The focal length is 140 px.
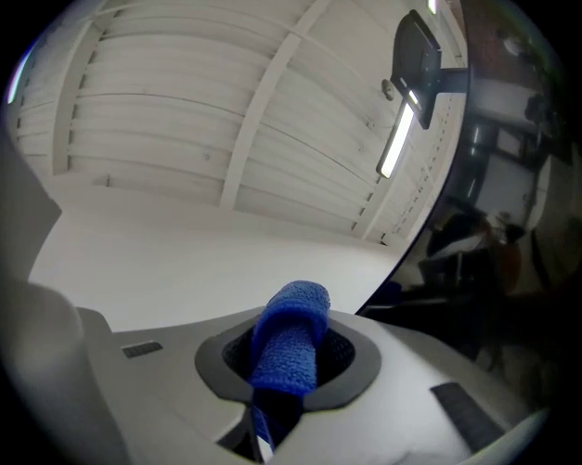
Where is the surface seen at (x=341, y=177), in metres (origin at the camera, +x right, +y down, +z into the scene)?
(0.569, -0.624, 1.488)

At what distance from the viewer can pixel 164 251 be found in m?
0.411

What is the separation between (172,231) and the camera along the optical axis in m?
0.504

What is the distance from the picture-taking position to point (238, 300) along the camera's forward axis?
15.81 inches

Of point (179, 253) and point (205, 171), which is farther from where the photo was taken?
point (205, 171)

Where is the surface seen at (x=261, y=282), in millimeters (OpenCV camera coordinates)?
(-112, 189, 506)

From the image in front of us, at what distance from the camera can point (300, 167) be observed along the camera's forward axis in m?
1.276

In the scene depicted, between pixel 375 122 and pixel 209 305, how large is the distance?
207.8 centimetres

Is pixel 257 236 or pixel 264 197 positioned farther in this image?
pixel 264 197

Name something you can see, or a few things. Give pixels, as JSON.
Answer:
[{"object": "dark panel", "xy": [500, 272]}, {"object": "cloth", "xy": [291, 350]}]

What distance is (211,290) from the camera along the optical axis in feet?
1.276

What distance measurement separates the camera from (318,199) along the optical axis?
154.7 cm

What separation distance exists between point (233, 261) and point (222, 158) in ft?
3.099

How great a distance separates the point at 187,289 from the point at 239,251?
0.936 feet

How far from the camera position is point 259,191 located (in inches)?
50.29

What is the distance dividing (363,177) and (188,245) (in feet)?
6.125

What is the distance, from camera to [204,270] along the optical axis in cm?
43.6

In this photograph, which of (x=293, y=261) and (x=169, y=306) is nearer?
(x=169, y=306)
